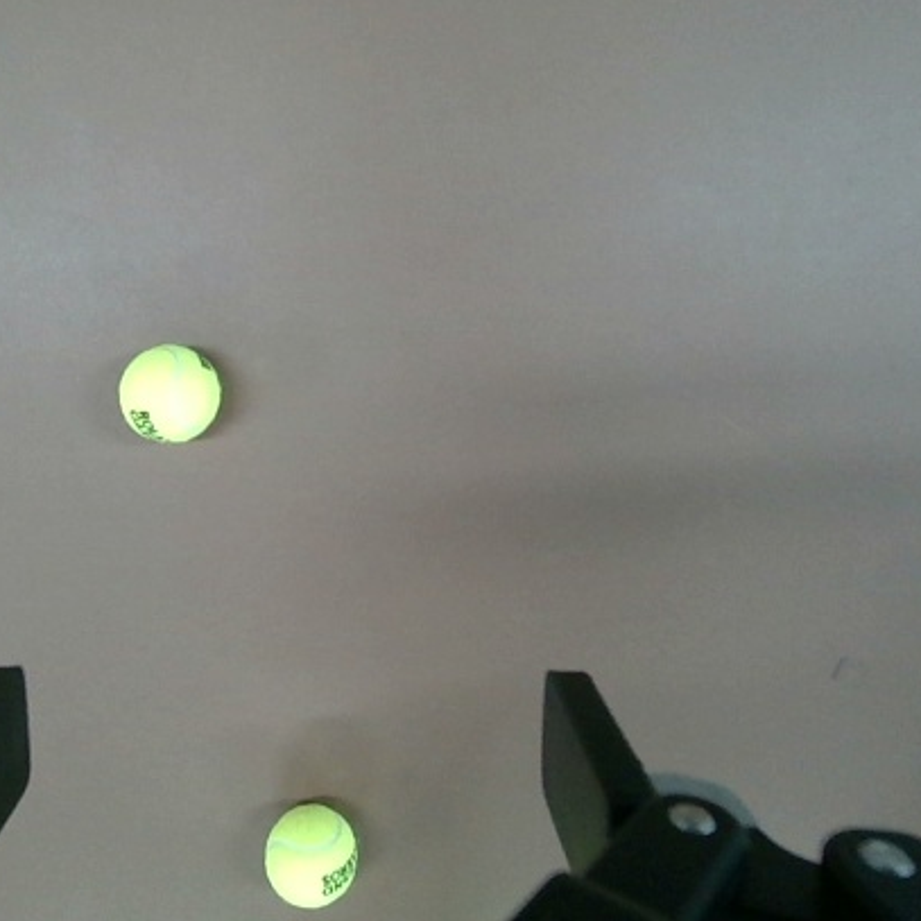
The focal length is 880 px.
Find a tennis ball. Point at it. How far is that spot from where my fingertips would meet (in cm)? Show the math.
Where the fingertips would meet: pixel (284, 721), depth ≈ 16.4 cm
Tennis ball: pixel (311, 861), depth ≈ 61.9 cm
Forward = object depth - fingertip depth = 61.9 - 16.4 = 45.5 cm
Right of the fingertips ≈ -1.0 cm
Down from the fingertips ≈ 27.2 cm
Straight-line distance = sqrt(forward^2 + right^2 + down^2) = sqrt(45.5^2 + (-1.0)^2 + 27.2^2) = 53.0 cm
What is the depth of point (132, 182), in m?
0.626
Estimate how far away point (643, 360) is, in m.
0.644
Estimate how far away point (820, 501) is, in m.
0.656
